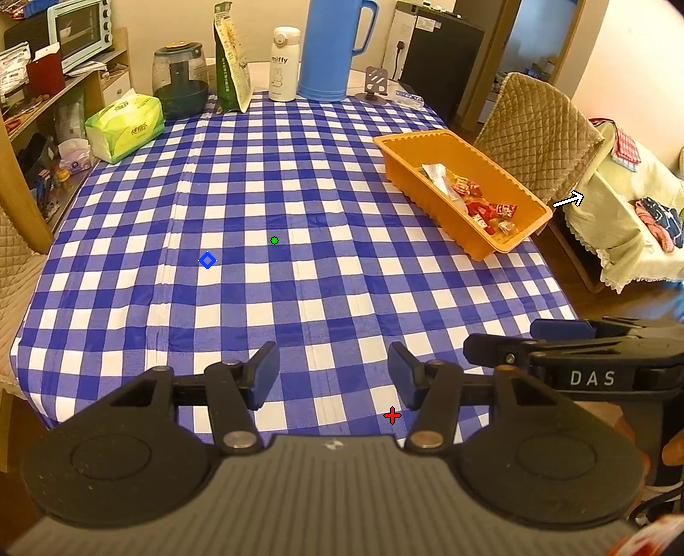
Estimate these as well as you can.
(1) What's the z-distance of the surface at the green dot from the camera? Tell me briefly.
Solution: 40.1 cm, roughly.
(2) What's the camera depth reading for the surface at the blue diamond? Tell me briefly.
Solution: Close to 36.4 cm.
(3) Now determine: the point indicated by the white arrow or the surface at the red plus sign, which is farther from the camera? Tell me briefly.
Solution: It's the point indicated by the white arrow.
